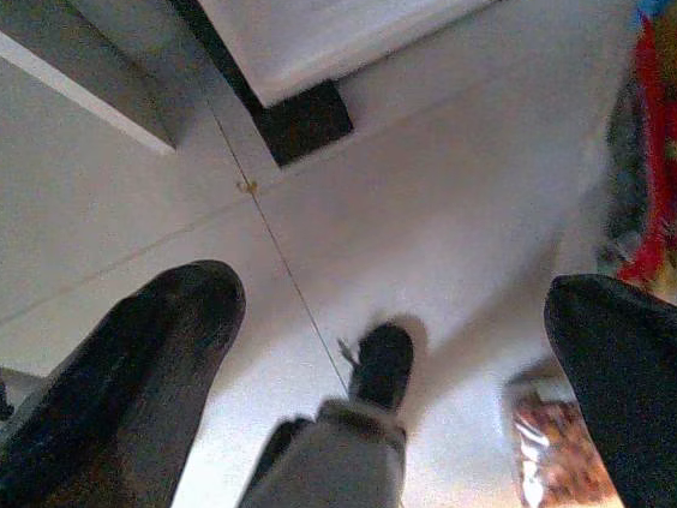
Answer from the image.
Prompt: How do the point at (225, 338) and the point at (117, 52) compare, which is closer to the camera?
Response: point at (225, 338)

Prompt: What's the range from the camera to the point at (274, 290) (millimetres)? Just the number.
Response: 639

Prompt: the camera and the point at (202, 163) more than 1600 millimeters apart? True or false?
Response: False

Prompt: Depth estimate for the point at (430, 138), please. Measure in millimetres. Just the number.
Response: 631

